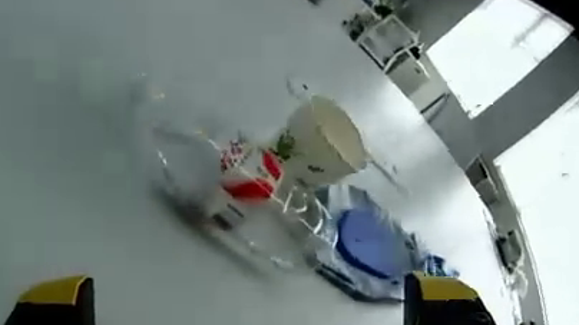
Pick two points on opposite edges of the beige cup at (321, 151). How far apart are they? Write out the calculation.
True size ≈ 6.4 cm
Opposite edges: (298, 108), (337, 181)
Apparent size = √((337 − 298)² + (181 − 108)²) = 83 px
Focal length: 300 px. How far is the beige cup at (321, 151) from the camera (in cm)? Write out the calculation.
Distance from the camera = focal length × true size / apparent size = 300 × 6.4 / 83 = 23.1 cm
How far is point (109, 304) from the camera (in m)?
0.136
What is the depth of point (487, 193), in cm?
183.8
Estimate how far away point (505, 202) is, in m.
1.825
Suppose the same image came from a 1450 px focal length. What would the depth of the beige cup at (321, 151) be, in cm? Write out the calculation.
Distance from the camera = focal length × true size / apparent size = 1450 × 6.4 / 83 = 111.8 cm
